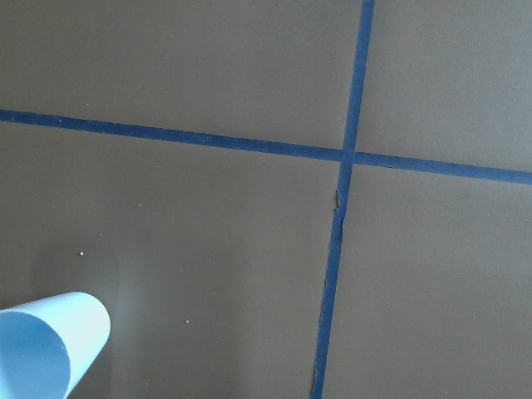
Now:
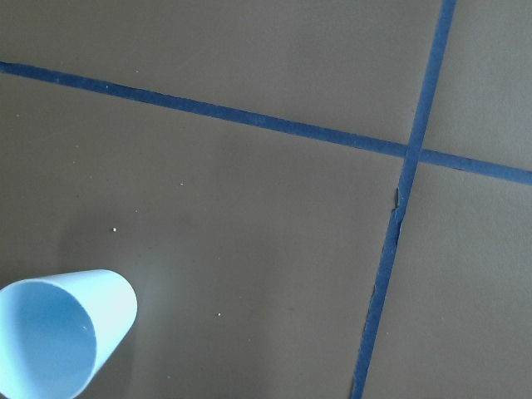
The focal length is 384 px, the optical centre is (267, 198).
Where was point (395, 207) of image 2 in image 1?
[336, 207]
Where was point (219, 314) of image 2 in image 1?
[187, 321]
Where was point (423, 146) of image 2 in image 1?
[356, 149]
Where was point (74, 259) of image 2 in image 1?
[46, 285]
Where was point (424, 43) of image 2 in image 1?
[348, 56]
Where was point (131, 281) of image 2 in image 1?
[103, 300]
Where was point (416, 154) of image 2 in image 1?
[350, 157]
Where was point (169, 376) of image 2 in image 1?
[147, 383]
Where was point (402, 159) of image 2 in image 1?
[339, 163]
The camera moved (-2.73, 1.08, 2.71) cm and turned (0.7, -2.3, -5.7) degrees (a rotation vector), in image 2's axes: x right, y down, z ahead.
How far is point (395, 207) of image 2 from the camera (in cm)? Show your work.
In image 1: (336, 207)
Lens distortion: small
Corrected for the turn = (336, 207) rotated by (-0.7, 2.3, 5.7) degrees = (351, 219)
Shift in x = 351 − 395 = -44 px
Pixels from centre = 351 − 267 = 84 px
Depth = (focal length × move right − pixels from centre × move ahead) / shift = (384 × (-2.73) − 84 × 2.71) / (-44) = (-1048.32 − 227.64) / (-44) = -1275.96 / (-44) = 29.0 cm
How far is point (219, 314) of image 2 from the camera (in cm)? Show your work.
In image 1: (187, 321)
Lens distortion: small
Corrected for the turn = (187, 321) rotated by (-0.7, 2.3, 5.7) degrees = (191, 317)
Shift in x = 191 − 219 = -28 px
Pixels from centre = 191 − 267 = -76 px
Depth = (focal length × move right − pixels from centre × move ahead) / shift = (384 × (-2.73) − (-76) × 2.71) / (-28) = (-1048.32 − (-205.96)) / (-28) = -842.36 / (-28) = 30.1 cm
